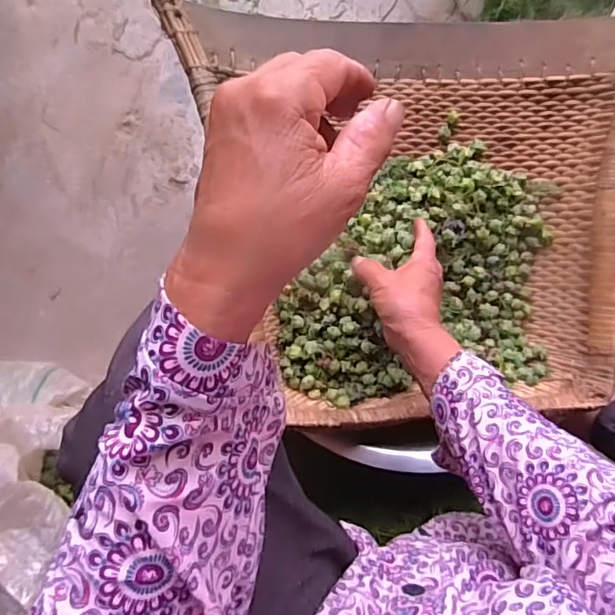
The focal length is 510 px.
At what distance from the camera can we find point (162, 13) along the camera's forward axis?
467 mm

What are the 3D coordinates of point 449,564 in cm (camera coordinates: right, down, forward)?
(9.8, 17.4, 35.5)

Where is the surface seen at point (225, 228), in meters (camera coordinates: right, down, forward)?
(-0.031, -0.030, 0.196)

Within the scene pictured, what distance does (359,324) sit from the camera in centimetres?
54.3

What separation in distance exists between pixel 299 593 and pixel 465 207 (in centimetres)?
40.6

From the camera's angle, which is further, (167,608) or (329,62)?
(167,608)

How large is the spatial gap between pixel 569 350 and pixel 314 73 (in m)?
0.482

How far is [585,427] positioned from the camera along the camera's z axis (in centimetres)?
56.4

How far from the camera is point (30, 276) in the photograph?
70.8 centimetres

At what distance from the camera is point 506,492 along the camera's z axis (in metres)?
0.343

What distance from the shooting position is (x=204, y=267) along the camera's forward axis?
7.98 inches

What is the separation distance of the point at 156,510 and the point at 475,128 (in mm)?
518

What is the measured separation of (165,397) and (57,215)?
59.0 cm

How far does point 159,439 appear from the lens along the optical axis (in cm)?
21.6

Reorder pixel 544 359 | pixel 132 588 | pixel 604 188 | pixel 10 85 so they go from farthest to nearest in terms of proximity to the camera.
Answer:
pixel 10 85, pixel 544 359, pixel 604 188, pixel 132 588

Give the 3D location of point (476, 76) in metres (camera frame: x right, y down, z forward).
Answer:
(0.190, -0.259, 0.550)

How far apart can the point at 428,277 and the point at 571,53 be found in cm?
31.5

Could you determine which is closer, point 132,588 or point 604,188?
point 132,588

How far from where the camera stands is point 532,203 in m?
0.575

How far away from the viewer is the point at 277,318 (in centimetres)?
56.2

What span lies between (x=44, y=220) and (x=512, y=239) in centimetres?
60.5

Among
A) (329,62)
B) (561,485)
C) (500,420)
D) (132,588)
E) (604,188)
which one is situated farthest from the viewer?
(604,188)

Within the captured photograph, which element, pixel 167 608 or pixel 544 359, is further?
pixel 544 359
